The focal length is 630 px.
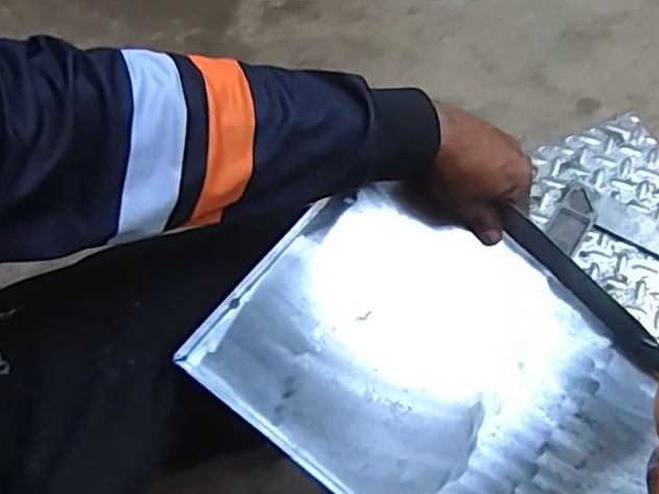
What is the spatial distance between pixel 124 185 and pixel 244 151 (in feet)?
0.225

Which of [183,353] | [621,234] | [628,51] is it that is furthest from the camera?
[628,51]

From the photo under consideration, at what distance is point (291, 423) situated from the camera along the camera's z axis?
51.3 centimetres

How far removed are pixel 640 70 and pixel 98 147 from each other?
3.742 feet

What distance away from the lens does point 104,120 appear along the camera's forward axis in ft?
1.172

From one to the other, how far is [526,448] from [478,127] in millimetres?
275

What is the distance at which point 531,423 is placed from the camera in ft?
1.717

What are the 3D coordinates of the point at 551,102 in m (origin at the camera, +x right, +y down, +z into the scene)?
(0.425, -0.272, 1.174)

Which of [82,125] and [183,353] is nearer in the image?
[82,125]

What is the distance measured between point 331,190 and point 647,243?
0.432 meters

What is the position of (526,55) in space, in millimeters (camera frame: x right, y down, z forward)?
(396, -378, 1243)

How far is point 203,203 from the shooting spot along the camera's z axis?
0.394 m

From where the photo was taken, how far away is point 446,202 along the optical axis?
1.648ft

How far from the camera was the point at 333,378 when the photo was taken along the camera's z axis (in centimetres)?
52.0

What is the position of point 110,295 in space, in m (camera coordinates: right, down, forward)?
(-0.160, 0.038, 0.501)

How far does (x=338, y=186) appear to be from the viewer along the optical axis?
44.2 cm

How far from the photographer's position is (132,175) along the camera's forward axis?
36.9 cm

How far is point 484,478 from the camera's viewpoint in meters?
0.514

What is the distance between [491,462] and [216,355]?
0.246 metres

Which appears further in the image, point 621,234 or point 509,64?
point 509,64

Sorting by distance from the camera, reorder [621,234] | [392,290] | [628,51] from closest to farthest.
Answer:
1. [392,290]
2. [621,234]
3. [628,51]

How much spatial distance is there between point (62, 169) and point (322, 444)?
0.931 ft

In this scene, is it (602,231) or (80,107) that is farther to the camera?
(602,231)
